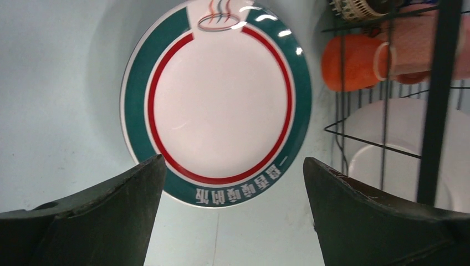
Prompt: With columns numbered from the left edge, is the column shift that would bring the orange cup to the centre negative or positive?
Response: negative

Prompt: Which side of centre would the orange cup appear on in a copy of this photo wrongly mirrored left-to-right once, right or left?
Response: left

